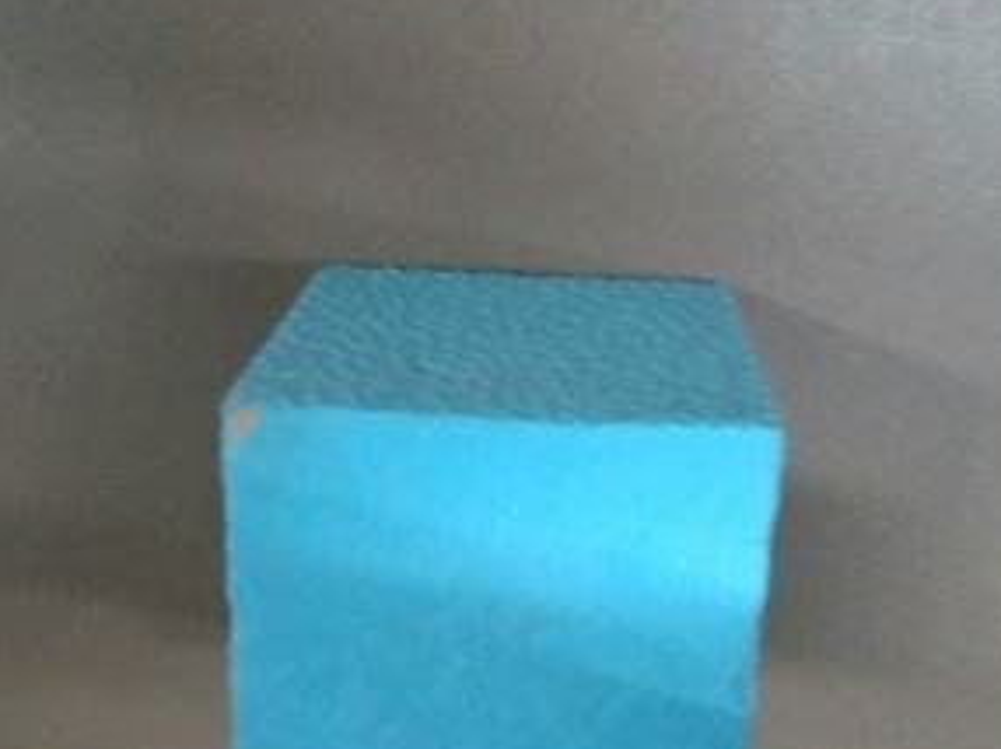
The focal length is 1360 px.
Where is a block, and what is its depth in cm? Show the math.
Position in the image: (502, 481)
Edge pixels: (228, 574), (762, 610)
Size in the image = √((762 - 228)² + (610 - 574)²) = 535 px
Actual size ≈ 5.6 cm
Depth = focal length · actual size / size in the image = 1360 · 5.6 / 535 = 14.2 cm
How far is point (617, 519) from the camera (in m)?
0.138
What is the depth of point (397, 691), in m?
0.144
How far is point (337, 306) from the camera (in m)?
0.175
